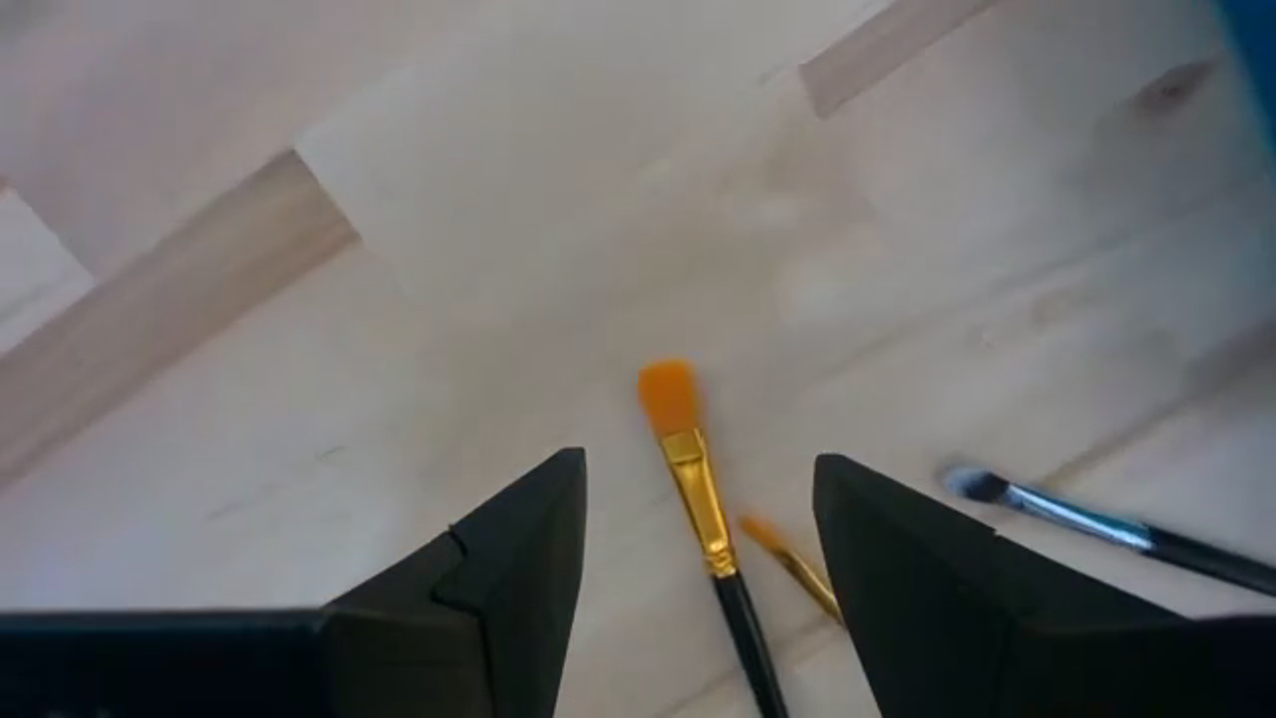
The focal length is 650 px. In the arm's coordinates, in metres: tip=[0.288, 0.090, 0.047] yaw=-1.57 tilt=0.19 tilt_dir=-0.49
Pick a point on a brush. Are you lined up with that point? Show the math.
Brush: pixel (666, 379)
Where the gripper would land: (673, 416)
Gap right in the picture ≈ -0.002 m
Gap up in the picture ≈ 0.009 m
Picture right, in the arm's axes = (cos(yaw), sin(yaw)) = (cos(-1.57), sin(-1.57)) = (0.001, -1.000)
Picture up, in the arm's axes = (-sin(yaw), cos(yaw)) = (1.000, 0.001)
Move = gap right * picture right + gap up * picture up = -0.002 * (0.001, -1.000) + 0.009 * (1.000, 0.001) = (0.009, 0.002) m
New position = tip + move = (0.288, 0.090) + (0.009, 0.002) = (0.297, 0.092) m
Distance to move = sqrt(0.009^2 + 0.002^2) = 0.009 m
Lined up (within 0.02 m)? 0.009 < 0.02, so yes
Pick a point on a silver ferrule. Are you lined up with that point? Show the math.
Silver ferrule: pixel (1113, 529)
Where the gripper would land: (673, 416)
Gap right in the picture ≈ 0.110 m
Gap up in the picture ≈ -0.031 m
Picture right, in the arm's axes = (cos(yaw), sin(yaw)) = (cos(-1.57), sin(-1.57)) = (0.001, -1.000)
Picture up, in the arm's axes = (-sin(yaw), cos(yaw)) = (1.000, 0.001)
Move = gap right * picture right + gap up * picture up = 0.110 * (0.001, -1.000) + (-0.031) * (1.000, 0.001) = (-0.031, -0.110) m
New position = tip + move = (0.288, 0.090) + (-0.031, -0.110) = (0.257, -0.020) m
Distance to move = sqrt((-0.031)^2 + (-0.110)^2) = 0.114 m
Lined up (within 0.02 m)? 0.114 >= 0.02, so no
